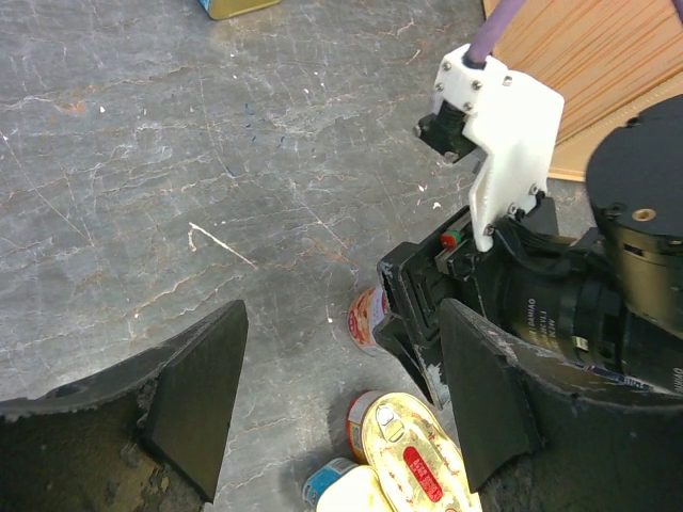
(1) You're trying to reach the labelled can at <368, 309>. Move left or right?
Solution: Right
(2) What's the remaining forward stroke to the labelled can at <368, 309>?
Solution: 10.3 centimeters
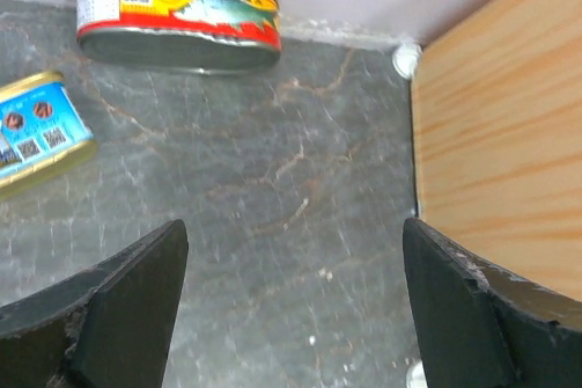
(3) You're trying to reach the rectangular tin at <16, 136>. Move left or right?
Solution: Left
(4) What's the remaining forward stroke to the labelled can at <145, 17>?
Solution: 18.1 centimeters
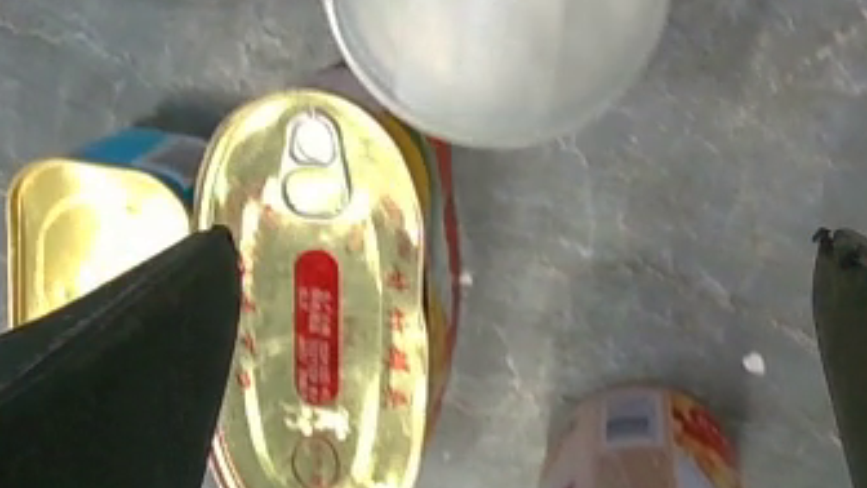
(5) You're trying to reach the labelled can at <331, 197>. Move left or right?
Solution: Left
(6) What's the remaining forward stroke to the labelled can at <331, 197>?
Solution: 8.9 centimeters
